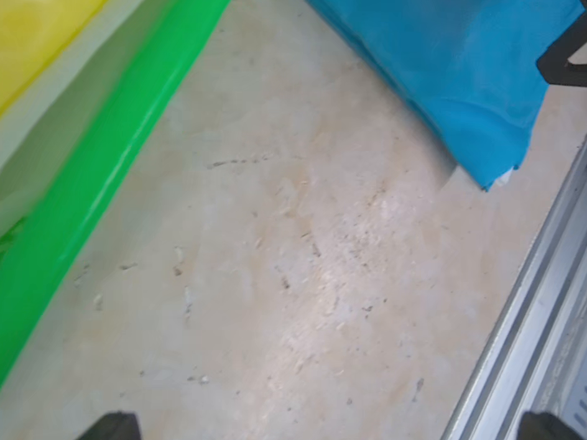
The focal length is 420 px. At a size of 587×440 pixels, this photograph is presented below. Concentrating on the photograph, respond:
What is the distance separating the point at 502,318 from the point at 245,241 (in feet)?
0.660

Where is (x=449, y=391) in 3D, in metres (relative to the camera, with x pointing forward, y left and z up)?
(0.287, -0.107, -0.108)

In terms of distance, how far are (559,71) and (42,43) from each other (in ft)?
0.740

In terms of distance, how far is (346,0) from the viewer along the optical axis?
9.54 inches

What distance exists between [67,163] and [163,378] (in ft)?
0.427

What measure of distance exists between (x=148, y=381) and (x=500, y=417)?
24.2cm

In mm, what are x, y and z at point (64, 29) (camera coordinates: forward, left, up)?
(132, 72, 56)

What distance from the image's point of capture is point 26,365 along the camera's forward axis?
0.658ft

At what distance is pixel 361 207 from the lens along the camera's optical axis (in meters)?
0.265

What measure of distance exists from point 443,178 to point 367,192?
0.064m

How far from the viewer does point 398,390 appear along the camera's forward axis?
272mm

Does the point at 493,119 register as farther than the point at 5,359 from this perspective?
Yes

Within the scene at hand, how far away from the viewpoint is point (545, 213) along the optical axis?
0.325m

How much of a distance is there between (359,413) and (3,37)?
24.5 cm

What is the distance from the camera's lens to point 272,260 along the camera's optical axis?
24.2 cm

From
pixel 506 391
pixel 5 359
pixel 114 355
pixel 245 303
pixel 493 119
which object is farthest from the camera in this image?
pixel 506 391

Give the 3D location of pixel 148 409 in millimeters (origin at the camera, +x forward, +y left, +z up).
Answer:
(219, 71, -87)

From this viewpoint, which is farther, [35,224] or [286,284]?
[286,284]

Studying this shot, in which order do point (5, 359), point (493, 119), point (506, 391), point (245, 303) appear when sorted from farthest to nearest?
point (506, 391) → point (493, 119) → point (245, 303) → point (5, 359)

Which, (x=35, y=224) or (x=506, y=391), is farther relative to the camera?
(x=506, y=391)

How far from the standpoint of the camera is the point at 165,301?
0.222m

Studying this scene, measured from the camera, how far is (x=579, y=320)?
332 millimetres

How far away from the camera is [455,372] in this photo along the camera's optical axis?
0.289m
